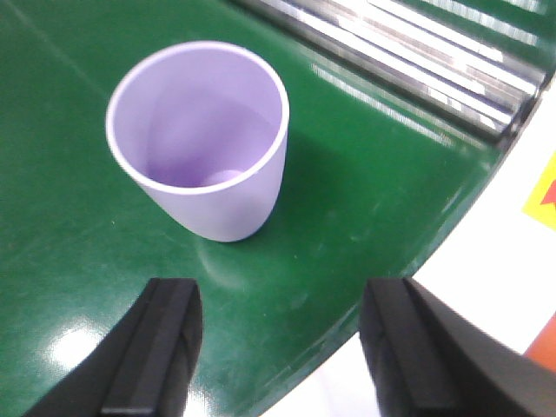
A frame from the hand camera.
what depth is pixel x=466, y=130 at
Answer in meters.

Close to 0.292 meters.

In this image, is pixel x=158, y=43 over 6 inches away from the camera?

yes

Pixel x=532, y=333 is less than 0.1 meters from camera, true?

no

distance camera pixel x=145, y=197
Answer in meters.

I'd estimate 0.281 meters.

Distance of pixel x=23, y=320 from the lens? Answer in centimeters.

25.2 centimeters from the camera.

